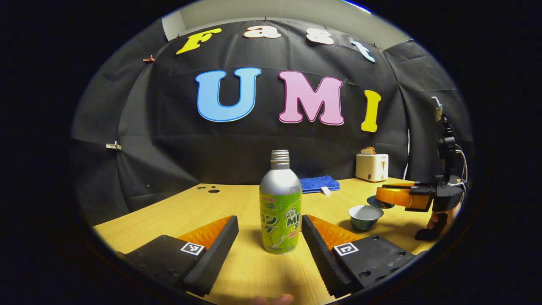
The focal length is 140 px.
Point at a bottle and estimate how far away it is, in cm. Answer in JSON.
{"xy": [281, 184], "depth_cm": 16.9}
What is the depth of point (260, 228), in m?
0.277
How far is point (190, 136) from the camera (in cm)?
56.8
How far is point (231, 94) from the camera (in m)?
0.539
